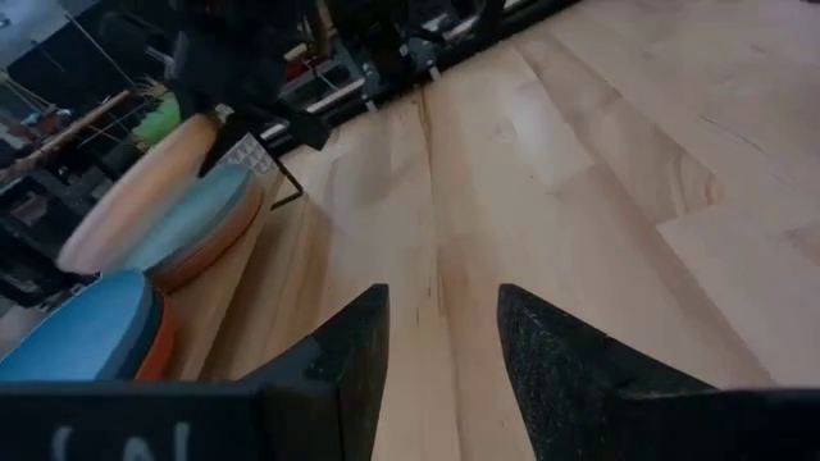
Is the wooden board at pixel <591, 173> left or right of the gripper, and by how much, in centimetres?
right by 12.4 centimetres
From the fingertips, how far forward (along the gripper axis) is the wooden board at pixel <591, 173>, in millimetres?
214 millimetres
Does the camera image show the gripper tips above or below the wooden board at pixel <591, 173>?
below
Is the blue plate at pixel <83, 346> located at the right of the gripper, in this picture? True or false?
false
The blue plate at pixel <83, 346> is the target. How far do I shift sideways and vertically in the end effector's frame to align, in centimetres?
left by 23.6 centimetres, down by 11.2 centimetres
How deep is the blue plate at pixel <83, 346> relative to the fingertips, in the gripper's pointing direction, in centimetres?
14.0 centimetres
